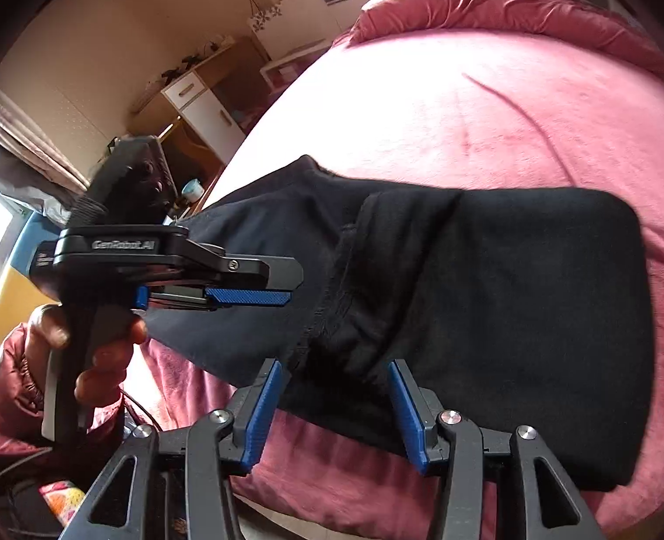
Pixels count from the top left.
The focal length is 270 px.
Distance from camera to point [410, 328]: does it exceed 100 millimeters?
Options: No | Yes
Yes
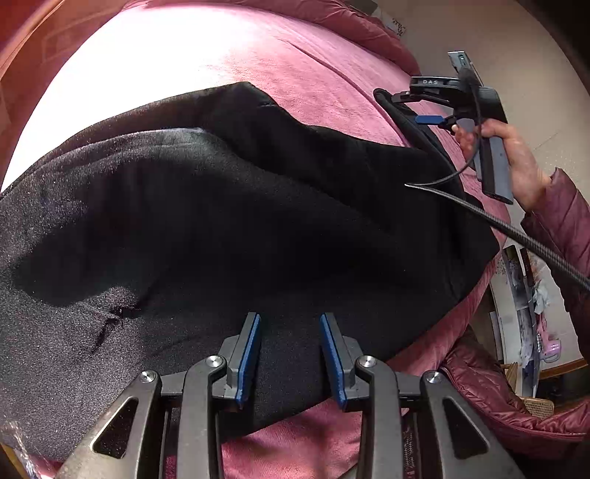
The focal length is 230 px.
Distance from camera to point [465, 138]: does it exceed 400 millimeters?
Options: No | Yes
No
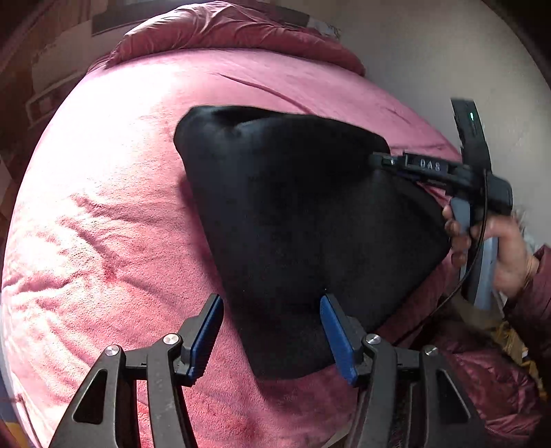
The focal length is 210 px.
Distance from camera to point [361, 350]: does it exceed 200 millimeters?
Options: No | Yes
No
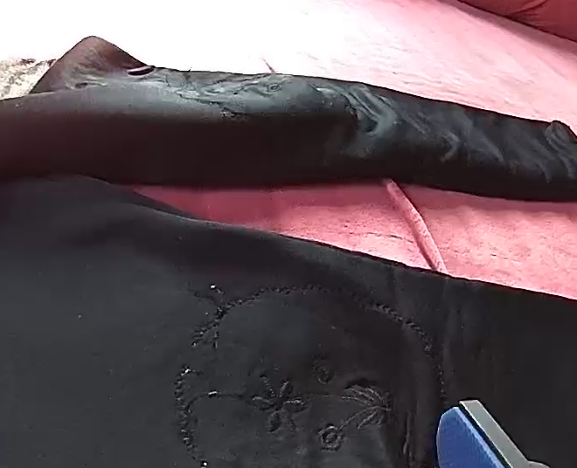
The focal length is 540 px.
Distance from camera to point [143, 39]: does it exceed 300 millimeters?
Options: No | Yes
Yes
